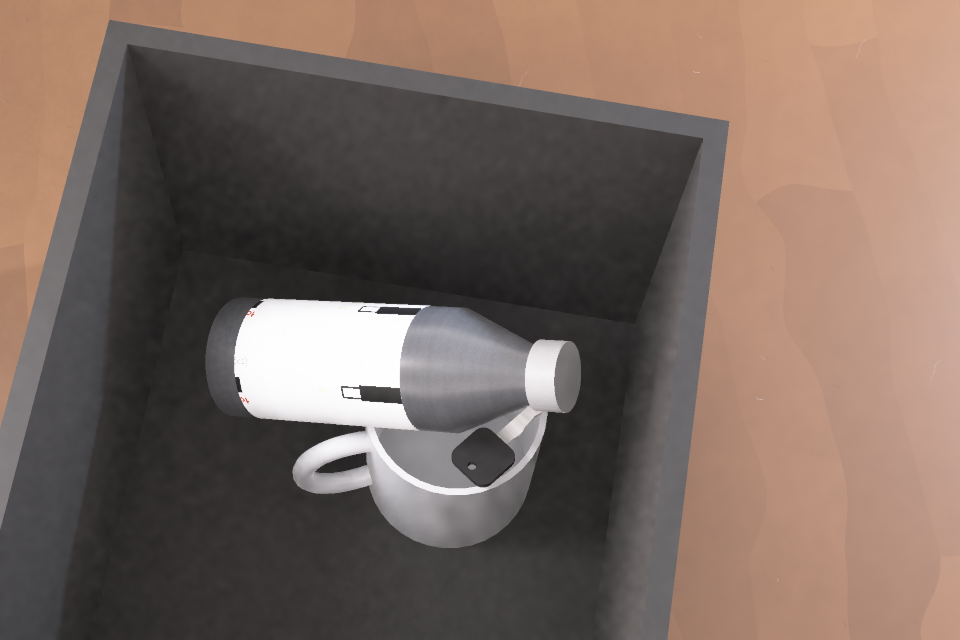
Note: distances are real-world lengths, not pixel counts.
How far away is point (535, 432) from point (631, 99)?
236 millimetres

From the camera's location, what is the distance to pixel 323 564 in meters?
0.882

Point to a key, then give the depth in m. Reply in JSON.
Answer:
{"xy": [490, 450], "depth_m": 0.796}

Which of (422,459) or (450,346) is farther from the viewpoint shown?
(422,459)

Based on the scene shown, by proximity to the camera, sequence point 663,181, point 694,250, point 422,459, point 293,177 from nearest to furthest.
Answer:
point 694,250
point 663,181
point 293,177
point 422,459

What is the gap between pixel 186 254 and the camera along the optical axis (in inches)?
36.88

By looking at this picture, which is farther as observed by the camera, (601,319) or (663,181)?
(601,319)

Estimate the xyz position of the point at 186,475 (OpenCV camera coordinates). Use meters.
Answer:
(-0.147, 0.078, 0.894)

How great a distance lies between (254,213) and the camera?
0.878 meters

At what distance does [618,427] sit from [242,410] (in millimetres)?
215

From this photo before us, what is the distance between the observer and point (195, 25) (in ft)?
3.246

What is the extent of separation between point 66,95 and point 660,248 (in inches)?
13.68

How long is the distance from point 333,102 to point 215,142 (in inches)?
3.18

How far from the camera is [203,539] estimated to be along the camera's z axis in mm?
883

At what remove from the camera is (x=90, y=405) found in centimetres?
77.8

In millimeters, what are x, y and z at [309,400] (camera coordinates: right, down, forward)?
(-74, 35, 769)

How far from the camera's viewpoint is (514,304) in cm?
93.6

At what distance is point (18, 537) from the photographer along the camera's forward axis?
69.0 centimetres
